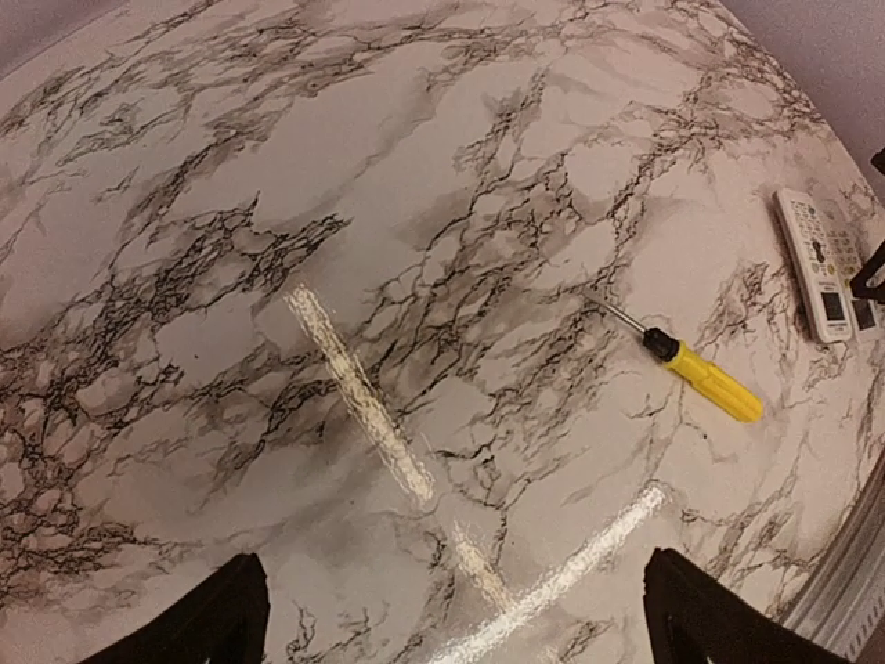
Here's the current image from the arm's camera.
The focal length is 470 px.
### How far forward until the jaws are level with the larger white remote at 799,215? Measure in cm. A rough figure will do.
I'd say 25 cm.

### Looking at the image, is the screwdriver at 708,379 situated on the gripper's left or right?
Looks like right.

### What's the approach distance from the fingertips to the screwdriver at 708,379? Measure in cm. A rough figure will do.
It's 16 cm.

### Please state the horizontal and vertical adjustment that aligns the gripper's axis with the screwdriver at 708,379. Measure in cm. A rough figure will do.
Aligning the claw with the screwdriver at 708,379 in the gripper's frame takes 15 cm to the right and 4 cm down.

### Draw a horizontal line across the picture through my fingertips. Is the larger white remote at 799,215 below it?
No.

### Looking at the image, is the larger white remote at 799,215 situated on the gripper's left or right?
The larger white remote at 799,215? right.

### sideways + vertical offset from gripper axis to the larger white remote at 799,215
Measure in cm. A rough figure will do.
It's 28 cm to the right and 6 cm up in the gripper's frame.

